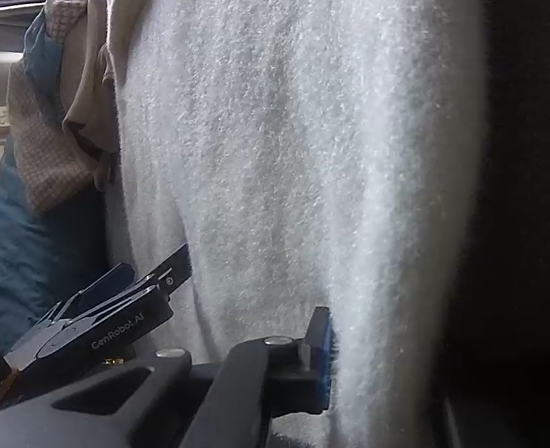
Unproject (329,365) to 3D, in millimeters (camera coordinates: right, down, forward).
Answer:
(11, 29, 98)

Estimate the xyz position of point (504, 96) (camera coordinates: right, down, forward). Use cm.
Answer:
(5.4, -3.1, 10.5)

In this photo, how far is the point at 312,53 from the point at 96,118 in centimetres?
51.4

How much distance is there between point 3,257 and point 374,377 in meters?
1.032

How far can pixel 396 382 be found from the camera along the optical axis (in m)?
0.085

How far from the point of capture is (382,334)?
8.7 centimetres

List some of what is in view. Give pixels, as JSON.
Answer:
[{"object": "cream sweater", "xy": [301, 91]}]

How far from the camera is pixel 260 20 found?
0.584 ft

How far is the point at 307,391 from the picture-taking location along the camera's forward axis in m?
0.093

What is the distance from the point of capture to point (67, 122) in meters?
0.587

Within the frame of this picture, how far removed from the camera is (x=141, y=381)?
0.085 m

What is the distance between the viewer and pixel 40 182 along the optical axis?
2.857ft

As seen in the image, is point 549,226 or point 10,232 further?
point 10,232

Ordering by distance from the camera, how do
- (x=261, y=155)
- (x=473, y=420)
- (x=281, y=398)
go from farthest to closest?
(x=261, y=155) > (x=281, y=398) > (x=473, y=420)

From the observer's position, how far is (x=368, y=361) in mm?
88

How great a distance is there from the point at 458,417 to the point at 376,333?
0.024 metres

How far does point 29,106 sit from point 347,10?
983mm

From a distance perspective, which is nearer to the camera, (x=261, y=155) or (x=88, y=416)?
(x=88, y=416)
